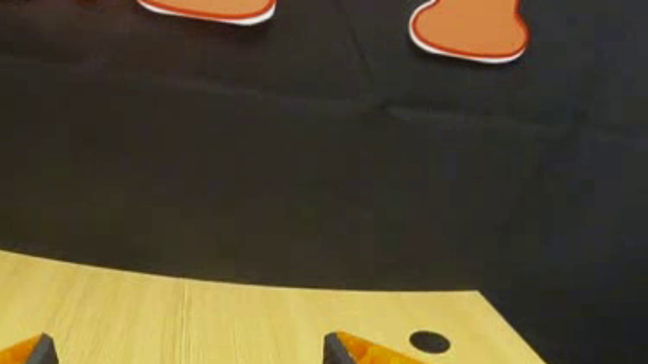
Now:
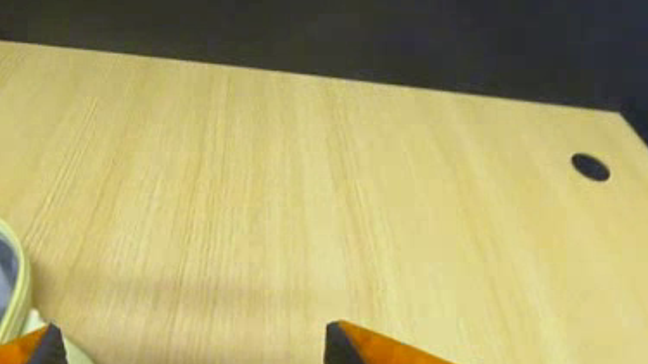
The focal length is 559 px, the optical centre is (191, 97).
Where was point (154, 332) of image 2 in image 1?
out of view
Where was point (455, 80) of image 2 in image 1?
[293, 275]
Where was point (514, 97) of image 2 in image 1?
[355, 286]
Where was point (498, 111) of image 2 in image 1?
[340, 300]
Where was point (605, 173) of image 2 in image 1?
[445, 345]
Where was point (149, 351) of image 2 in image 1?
out of view
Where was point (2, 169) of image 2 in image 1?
out of view
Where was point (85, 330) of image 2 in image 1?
out of view
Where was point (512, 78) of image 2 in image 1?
[349, 269]
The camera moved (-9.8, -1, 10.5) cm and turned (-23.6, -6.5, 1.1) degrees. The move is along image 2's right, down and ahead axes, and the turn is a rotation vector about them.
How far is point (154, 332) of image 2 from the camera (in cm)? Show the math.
Match in image 1: out of view, so can't triangulate
Depth by eye ≈ 36.0 cm
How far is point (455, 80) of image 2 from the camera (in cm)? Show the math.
Match in image 1: (293, 275)
Lens distortion: too large to triangulate
Depth by eye ≈ 61.8 cm
